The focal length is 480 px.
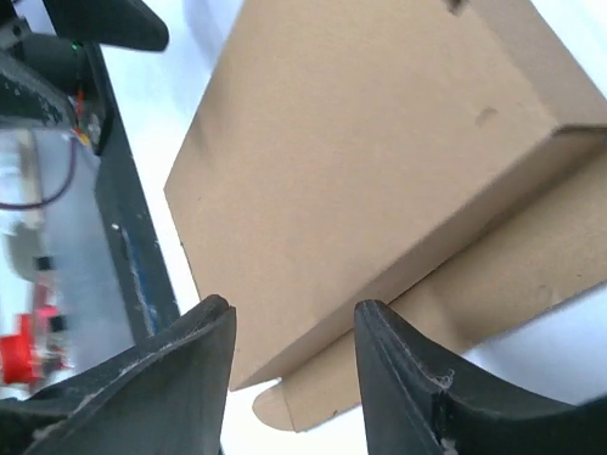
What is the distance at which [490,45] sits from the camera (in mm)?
114

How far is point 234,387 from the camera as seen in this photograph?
23.8 centimetres

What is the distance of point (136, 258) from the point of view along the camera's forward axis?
446 mm

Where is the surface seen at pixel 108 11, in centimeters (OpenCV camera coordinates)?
(-10.5, -11.7, 26.0)

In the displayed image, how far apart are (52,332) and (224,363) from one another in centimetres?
83.5

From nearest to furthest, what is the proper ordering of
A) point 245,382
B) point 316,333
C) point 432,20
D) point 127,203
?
point 432,20 < point 316,333 < point 245,382 < point 127,203

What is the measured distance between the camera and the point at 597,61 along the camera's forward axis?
0.409ft

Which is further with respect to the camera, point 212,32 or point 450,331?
point 212,32

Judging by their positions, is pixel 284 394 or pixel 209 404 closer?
pixel 209 404

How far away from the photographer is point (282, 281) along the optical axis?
19.4cm

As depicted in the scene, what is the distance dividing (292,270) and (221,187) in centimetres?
6.6

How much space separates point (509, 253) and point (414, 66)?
0.064 m

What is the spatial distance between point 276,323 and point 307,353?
0.028 metres

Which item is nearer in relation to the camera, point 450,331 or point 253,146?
point 450,331

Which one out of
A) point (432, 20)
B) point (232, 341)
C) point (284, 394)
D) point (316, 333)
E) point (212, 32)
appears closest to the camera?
point (432, 20)

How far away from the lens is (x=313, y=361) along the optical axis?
0.763ft

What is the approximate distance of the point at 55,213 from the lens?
780 millimetres

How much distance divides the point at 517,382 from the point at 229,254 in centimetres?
13.7

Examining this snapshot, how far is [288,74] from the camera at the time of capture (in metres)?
0.179

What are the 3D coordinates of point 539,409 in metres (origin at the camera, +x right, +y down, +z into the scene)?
(0.033, 0.025, 0.066)

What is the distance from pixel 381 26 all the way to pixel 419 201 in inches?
2.06

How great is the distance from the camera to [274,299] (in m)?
0.200

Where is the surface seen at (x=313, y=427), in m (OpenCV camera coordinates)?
(0.005, 0.103, 0.241)
